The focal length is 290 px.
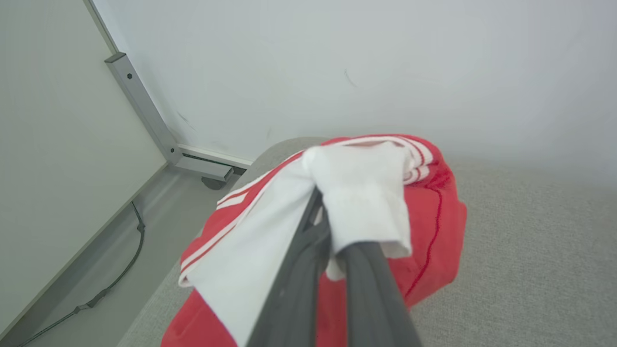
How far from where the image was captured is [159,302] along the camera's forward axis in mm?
277

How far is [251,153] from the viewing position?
730mm

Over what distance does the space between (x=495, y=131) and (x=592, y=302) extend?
29.4 cm

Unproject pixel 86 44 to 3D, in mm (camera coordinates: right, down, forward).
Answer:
(-417, -241, 534)

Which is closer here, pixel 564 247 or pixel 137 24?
pixel 564 247

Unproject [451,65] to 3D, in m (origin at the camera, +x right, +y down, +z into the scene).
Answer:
(0.205, -0.155, 0.387)

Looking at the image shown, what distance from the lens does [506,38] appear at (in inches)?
13.21

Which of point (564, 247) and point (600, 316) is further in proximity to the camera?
point (564, 247)

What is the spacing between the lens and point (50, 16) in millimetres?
472

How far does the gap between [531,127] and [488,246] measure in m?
0.272

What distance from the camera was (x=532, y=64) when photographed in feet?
1.122

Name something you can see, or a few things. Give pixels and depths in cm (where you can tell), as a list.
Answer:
- dark cable (100,295)
- garment (359,196)
- metal frame leg (143,109): 66.3 cm

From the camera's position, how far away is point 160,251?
0.700 meters

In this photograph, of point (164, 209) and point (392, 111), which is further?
point (164, 209)

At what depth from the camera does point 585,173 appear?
0.413 metres

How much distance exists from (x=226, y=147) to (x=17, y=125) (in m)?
0.386

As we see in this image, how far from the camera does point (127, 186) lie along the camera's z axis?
698 millimetres

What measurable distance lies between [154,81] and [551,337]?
0.796 m
